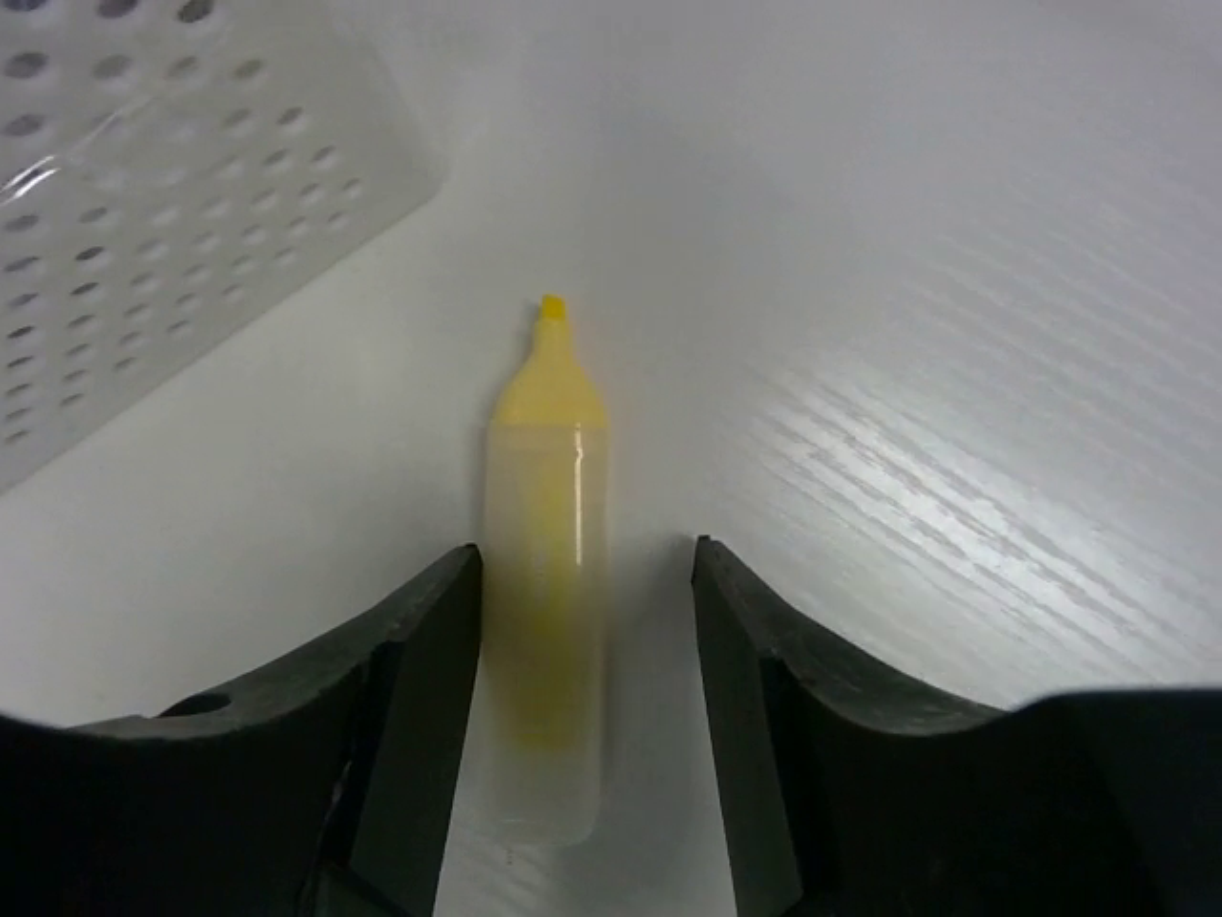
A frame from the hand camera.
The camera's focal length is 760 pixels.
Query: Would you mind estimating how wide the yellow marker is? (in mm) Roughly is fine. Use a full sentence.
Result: From the image, the width of the yellow marker is estimated at 23 millimeters.
